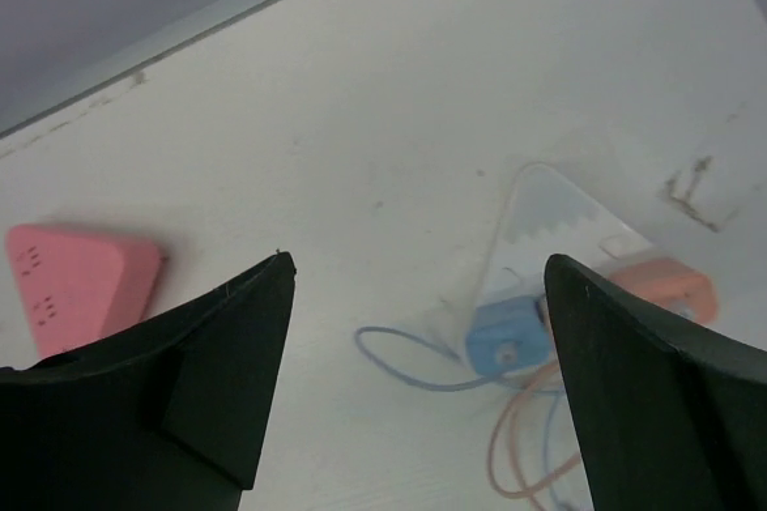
Which side edge of the image does the blue plug at (507, 336) fail to be nearer to than the orange plug at (661, 284), right or left? right
With image x growing to the right, if the target is the orange plug at (661, 284) and the gripper is at the blue plug at (507, 336), is the error (target x minus gripper x) negative or positive? positive
If a level laser beam moves upward across the image from its bottom, which of the blue plug at (507, 336) or the translucent white triangular socket at (557, 211) does it cross first? the blue plug
